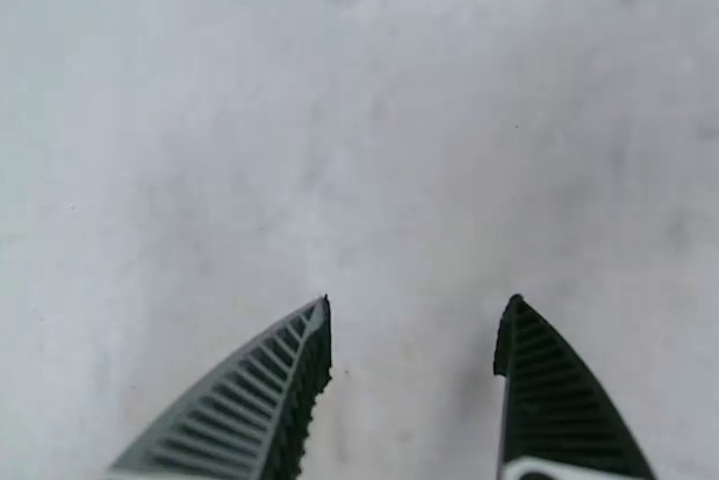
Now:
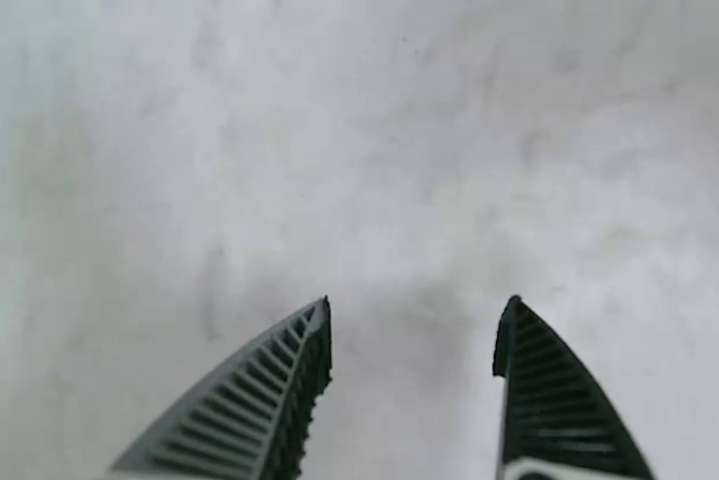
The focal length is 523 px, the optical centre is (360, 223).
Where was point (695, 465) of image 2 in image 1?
out of view
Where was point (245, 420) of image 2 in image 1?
on the gripper
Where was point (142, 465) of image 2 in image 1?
on the gripper
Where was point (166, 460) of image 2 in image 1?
on the gripper
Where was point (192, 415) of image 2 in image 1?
on the gripper
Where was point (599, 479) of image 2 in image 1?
on the gripper
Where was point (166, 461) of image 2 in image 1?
on the gripper
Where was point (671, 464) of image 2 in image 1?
out of view
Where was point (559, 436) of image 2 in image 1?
on the gripper
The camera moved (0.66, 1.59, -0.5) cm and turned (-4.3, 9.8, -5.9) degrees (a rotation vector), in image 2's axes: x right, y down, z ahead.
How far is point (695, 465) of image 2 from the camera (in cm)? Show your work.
In image 1: out of view, so can't triangulate
Estimated depth ≈ 12.2 cm
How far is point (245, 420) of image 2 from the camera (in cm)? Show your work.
In image 1: it moves with the camera, so can't triangulate
Estimated depth ≈ 8.9 cm
